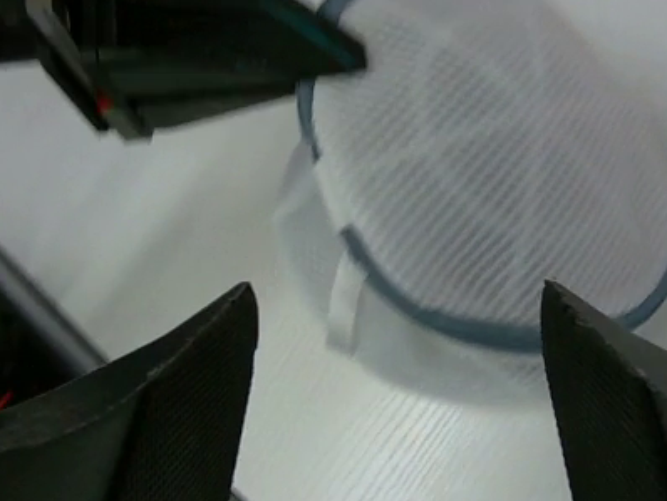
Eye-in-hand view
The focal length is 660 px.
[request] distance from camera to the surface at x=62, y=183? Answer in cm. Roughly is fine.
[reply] 49 cm
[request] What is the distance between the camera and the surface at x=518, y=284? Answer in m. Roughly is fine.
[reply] 0.21 m
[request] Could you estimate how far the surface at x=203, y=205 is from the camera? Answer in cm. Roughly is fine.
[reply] 43 cm
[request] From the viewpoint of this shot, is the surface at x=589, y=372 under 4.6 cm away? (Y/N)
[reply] N
